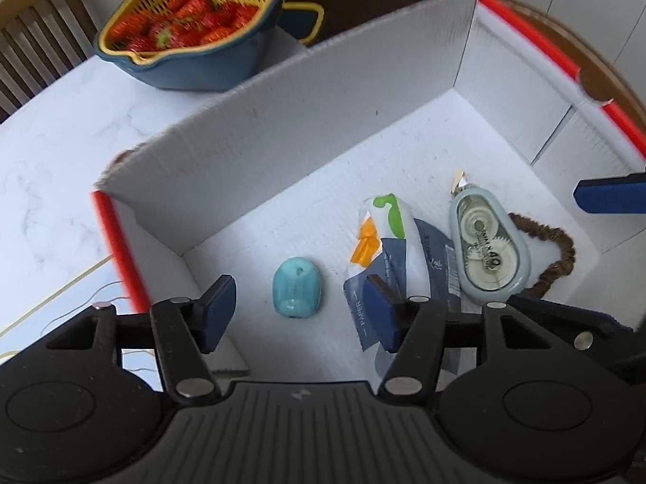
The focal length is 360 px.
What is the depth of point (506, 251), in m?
0.196
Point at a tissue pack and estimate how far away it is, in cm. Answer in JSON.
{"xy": [402, 251], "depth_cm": 17.9}
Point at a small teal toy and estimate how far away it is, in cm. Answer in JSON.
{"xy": [297, 286], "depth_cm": 21.0}
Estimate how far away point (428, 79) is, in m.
0.255
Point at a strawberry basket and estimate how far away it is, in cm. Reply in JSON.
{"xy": [204, 23], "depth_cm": 27.5}
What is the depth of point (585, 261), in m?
0.206
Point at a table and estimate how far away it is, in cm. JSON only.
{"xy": [32, 176], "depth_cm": 30.9}
